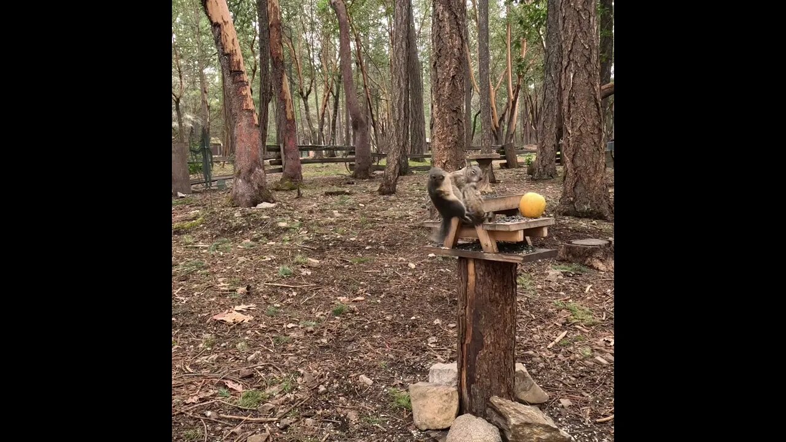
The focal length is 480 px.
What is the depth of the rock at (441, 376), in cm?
305.9
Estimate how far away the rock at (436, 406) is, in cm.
280.5
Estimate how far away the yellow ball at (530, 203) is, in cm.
254.9
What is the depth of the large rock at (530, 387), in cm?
300.0
